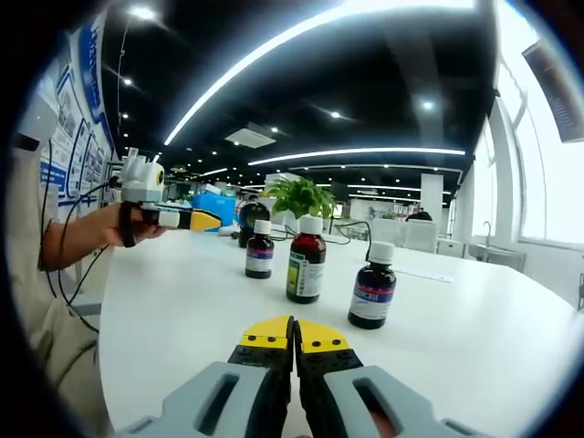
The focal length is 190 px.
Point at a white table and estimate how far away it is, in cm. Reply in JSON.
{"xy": [182, 310], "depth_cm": 17.2}
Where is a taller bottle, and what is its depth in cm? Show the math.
Location: (306, 260)
Opposite edges: (301, 303), (312, 216)
Size in the image = sqrt((312 - 301)^2 + (303 - 216)^2) = 88 px
Actual size: about 11.6 cm
Distance from the camera = focal length * actual size / size in the image = 190 * 11.6 / 88 = 25.0 cm
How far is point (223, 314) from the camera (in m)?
0.187
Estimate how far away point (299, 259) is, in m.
0.241
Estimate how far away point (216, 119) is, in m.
3.398
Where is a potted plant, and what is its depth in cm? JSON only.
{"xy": [297, 196], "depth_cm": 97.2}
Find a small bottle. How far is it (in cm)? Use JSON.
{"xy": [260, 254], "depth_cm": 31.2}
